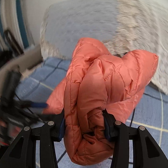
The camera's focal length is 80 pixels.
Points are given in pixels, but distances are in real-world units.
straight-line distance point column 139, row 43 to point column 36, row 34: 1.393 metres
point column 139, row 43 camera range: 0.320 metres
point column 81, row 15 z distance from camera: 0.376 metres
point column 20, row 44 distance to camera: 0.971 metres
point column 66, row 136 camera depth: 0.084 metres
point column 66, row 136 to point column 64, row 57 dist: 0.560 metres
